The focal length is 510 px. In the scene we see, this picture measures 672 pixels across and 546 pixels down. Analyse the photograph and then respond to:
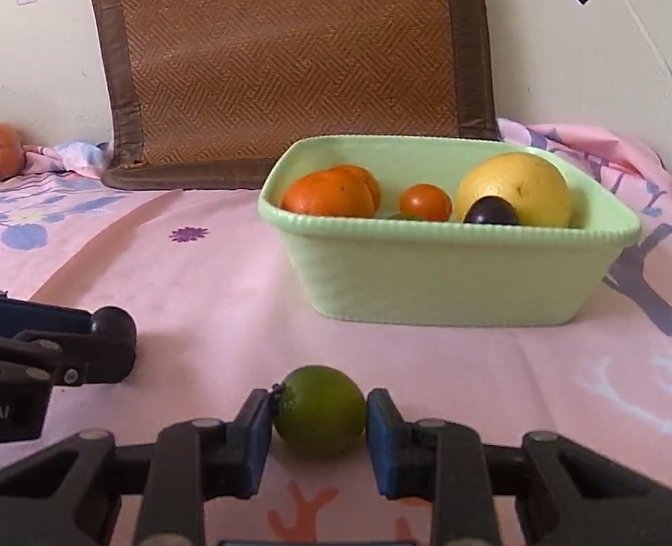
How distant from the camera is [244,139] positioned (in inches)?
19.07

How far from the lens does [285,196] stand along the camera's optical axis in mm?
222

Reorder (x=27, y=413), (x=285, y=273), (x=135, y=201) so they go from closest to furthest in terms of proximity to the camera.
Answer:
1. (x=27, y=413)
2. (x=285, y=273)
3. (x=135, y=201)

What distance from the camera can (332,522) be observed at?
0.134 meters

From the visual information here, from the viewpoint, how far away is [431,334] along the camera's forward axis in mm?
216

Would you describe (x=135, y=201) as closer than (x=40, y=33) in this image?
Yes

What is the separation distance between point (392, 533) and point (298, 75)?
1.361ft

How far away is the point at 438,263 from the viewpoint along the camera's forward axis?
198mm

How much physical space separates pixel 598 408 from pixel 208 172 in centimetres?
36.5

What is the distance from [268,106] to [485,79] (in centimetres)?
20.7

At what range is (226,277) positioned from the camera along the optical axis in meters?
0.264

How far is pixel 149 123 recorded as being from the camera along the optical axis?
498 mm

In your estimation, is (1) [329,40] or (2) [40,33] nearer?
(1) [329,40]

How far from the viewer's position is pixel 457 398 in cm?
18.1

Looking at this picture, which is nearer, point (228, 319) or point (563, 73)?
point (228, 319)

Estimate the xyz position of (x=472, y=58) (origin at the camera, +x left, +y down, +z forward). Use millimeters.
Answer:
(-125, -194, 425)

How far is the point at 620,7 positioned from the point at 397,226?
419mm

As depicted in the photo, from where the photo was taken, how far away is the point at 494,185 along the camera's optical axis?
0.241 meters

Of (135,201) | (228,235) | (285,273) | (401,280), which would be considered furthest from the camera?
(135,201)

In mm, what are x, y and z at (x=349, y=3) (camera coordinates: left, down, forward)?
(-14, -242, 417)

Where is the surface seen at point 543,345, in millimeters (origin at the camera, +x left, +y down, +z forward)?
(-89, 31, 207)

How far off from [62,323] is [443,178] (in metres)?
0.252

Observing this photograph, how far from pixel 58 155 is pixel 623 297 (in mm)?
553
